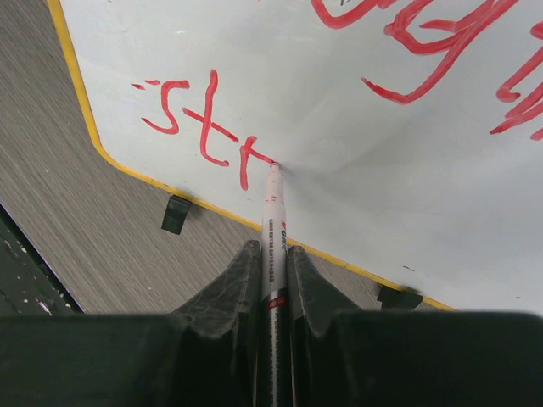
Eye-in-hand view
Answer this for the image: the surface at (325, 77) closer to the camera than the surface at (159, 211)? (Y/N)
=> Y.
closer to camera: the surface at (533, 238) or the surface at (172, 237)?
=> The surface at (533, 238).
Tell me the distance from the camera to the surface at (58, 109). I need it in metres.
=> Roughly 0.267 meters.
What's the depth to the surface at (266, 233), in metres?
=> Roughly 0.144 meters.
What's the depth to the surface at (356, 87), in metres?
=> Roughly 0.130 meters.
